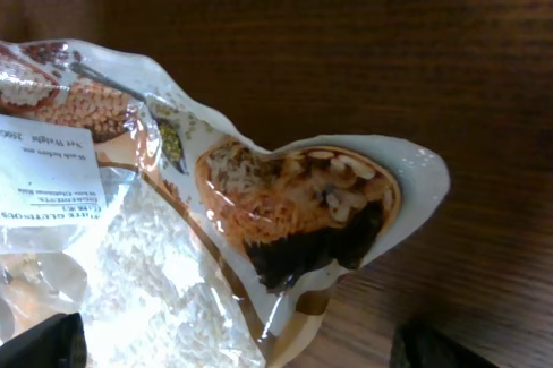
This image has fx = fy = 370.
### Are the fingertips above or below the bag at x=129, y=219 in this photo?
below

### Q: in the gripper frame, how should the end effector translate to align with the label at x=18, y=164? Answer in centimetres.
left 6 cm / up 4 cm

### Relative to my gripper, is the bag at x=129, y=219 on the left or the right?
left

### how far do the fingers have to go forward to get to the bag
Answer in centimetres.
3 cm

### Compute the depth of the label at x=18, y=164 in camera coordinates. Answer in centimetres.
10 cm

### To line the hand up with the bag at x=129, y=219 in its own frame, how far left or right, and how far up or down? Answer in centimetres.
left 3 cm / up 2 cm

